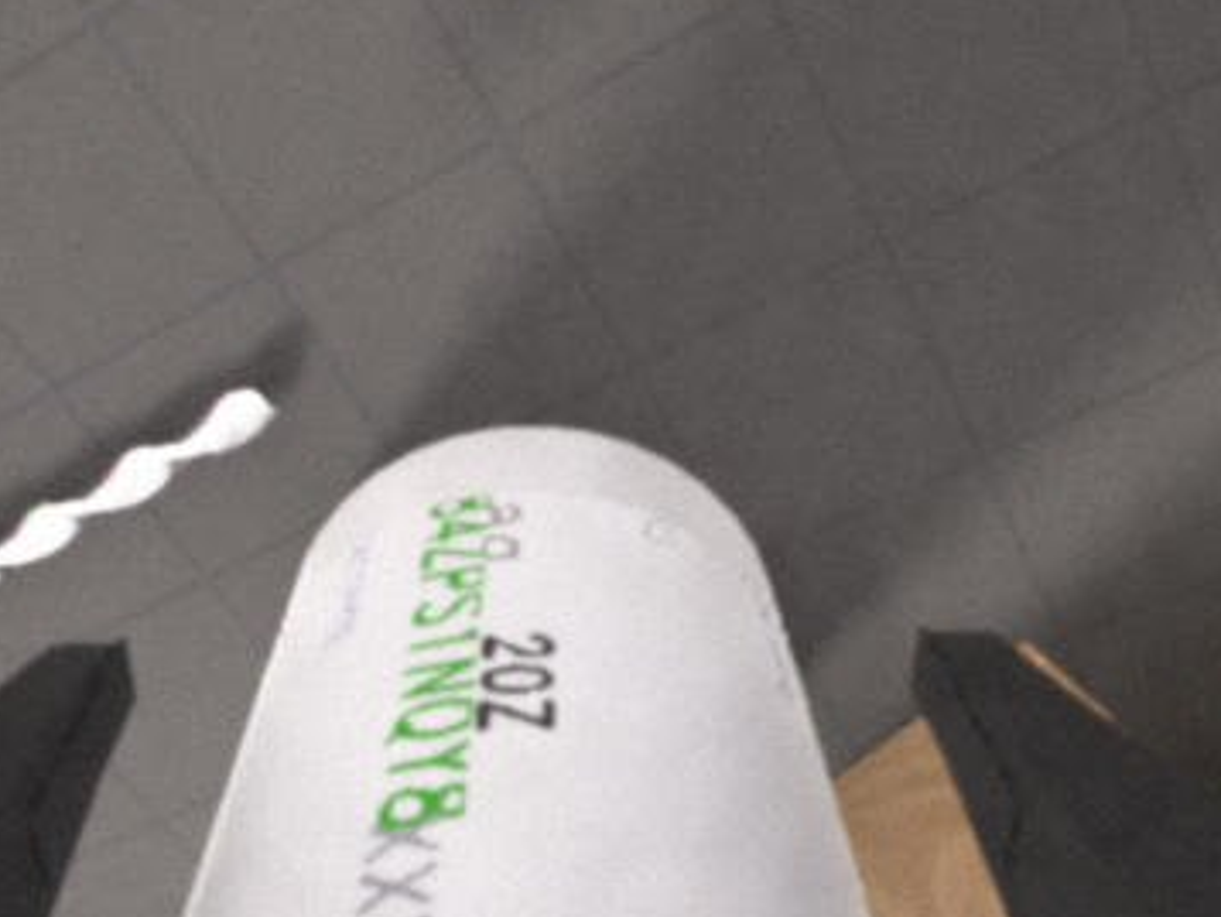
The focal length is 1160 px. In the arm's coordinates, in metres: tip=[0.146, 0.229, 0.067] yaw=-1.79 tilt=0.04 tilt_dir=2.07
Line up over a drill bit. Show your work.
Drill bit: at (22, 542)
Where the gripper would land: (525, 555)
Error right in the image ≈ -0.059 m
Error up in the image ≈ -0.005 m
Image right, in the arm's axes = (cos(yaw), sin(yaw)) = (cos(-1.79), sin(-1.79)) = (-0.217, -0.976)
Image up, in the arm's axes = (-sin(yaw), cos(yaw)) = (0.976, -0.217)
Move = error right × image right + error up × image up = -0.059 × (-0.217, -0.976) + (-0.005) × (0.976, -0.217) = (0.008, 0.059) m
Target = tip + move = (0.146, 0.229) + (0.008, 0.059) = (0.154, 0.288) m
Length of the move = √(0.008² + 0.059²) = 0.060 m
Lined up already (within 0.02 m)? 0.060 ≥ 0.02, so no
